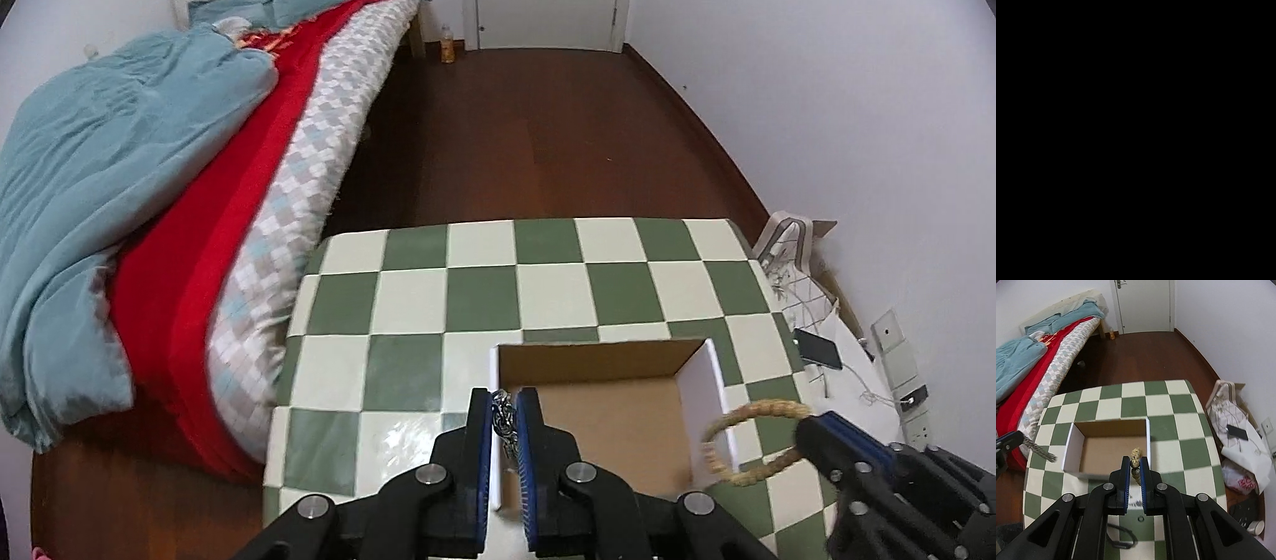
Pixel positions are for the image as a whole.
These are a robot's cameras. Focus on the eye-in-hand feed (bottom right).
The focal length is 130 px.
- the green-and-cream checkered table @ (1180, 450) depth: 299 mm
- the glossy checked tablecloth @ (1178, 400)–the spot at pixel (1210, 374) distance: 1040 mm
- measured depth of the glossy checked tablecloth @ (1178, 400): 386 mm
